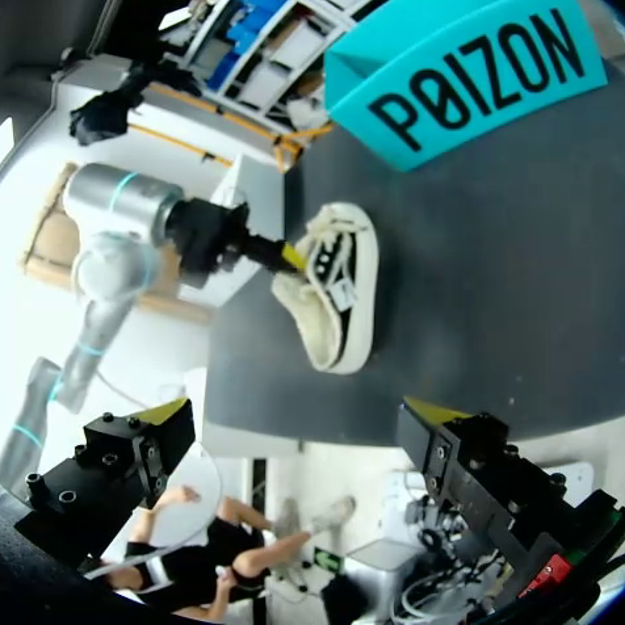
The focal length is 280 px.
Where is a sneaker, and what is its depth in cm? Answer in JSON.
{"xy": [330, 302], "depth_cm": 33.0}
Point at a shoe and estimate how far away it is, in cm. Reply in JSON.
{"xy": [336, 516], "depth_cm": 104.5}
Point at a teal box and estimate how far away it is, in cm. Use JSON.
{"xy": [435, 96], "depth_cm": 22.6}
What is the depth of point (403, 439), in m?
0.098
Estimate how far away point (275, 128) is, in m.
2.254
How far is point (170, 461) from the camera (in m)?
0.082
